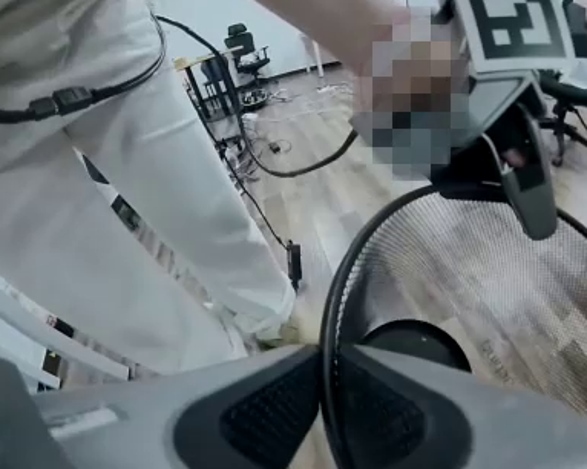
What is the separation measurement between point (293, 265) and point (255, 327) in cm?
32.0

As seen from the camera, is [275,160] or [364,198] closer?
[364,198]

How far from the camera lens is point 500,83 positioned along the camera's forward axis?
3.18 inches

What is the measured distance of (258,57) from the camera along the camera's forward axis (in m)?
3.648

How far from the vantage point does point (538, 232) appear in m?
0.113

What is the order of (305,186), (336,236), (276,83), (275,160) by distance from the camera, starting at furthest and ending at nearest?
(276,83) → (275,160) → (305,186) → (336,236)

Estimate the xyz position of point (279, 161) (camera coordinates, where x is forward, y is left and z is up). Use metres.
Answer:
(1.520, 0.099, 0.487)

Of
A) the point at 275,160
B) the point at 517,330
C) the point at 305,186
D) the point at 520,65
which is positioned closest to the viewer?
the point at 520,65

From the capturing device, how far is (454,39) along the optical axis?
88mm

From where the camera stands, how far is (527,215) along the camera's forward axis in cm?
11.2

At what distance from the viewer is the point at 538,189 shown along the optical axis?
99 mm

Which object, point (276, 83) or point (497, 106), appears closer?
point (497, 106)

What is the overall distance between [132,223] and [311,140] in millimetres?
1399

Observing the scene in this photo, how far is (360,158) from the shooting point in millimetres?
1291

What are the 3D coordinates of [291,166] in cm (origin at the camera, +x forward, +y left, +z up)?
(142.6, 1.5, 42.9)

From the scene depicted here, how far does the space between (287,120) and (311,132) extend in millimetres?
500

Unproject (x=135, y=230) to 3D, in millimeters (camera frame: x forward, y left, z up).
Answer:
(1431, 1054, 20)

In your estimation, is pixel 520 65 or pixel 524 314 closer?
pixel 520 65

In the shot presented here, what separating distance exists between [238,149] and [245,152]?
0.209ft

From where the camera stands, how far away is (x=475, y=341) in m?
0.491

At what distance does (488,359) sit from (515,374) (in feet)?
0.301

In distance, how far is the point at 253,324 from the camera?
1.768 ft

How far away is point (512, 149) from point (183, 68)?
125.36 inches
